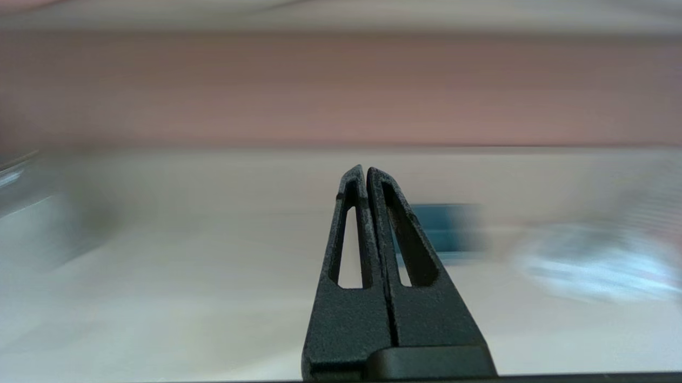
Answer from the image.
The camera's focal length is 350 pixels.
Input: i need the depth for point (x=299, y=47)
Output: About 265 millimetres.
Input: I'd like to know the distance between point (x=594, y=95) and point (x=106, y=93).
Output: About 425 millimetres.
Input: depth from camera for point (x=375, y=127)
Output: About 324 millimetres.
